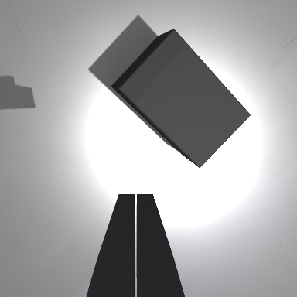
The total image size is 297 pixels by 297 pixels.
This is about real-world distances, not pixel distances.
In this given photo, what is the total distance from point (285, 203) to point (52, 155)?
0.247 meters

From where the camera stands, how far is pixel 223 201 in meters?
0.332

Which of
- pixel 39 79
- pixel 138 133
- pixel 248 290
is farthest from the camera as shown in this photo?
pixel 248 290

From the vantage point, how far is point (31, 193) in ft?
0.945

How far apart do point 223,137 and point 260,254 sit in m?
0.171

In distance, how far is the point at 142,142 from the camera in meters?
0.300

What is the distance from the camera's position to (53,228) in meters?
0.300

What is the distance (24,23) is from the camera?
0.256m

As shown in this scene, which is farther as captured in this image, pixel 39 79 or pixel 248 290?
pixel 248 290

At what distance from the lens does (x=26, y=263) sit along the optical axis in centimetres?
30.2

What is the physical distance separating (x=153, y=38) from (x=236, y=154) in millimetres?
139

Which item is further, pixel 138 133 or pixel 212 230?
pixel 212 230

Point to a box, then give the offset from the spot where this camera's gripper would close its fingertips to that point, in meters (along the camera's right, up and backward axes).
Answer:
[181, 97], offset (0.031, 0.065, -0.097)

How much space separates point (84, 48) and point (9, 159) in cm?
11.6

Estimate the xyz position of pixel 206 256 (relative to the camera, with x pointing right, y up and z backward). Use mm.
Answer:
(61, -114, -343)

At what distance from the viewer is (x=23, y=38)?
0.849ft

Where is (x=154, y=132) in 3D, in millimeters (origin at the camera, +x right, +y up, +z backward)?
(6, 15, -300)

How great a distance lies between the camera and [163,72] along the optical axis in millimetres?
238
